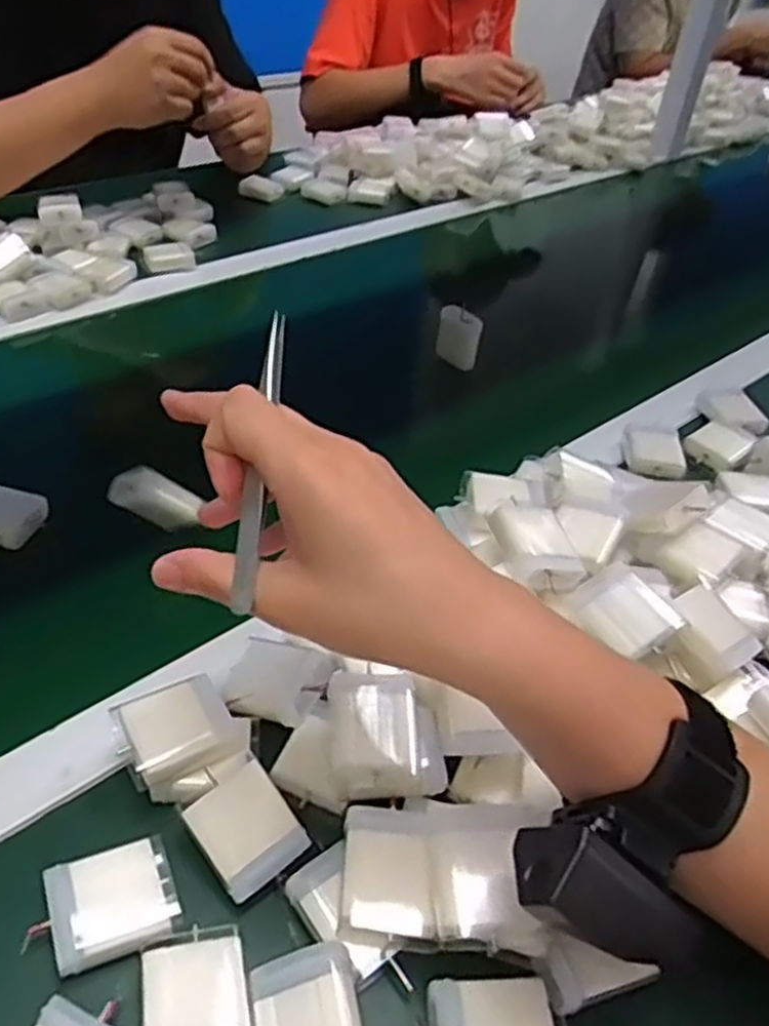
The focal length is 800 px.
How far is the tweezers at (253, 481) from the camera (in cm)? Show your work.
Edges: (278, 312), (240, 616)
Real size parallel to the image plane ≈ 11.7 cm
Size in pixels = √((278 - 240)² + (616 - 312)²) = 306 px
Distance = focal length · real size / size in pixels = 800 · 11.7 / 306 = 30.6 cm
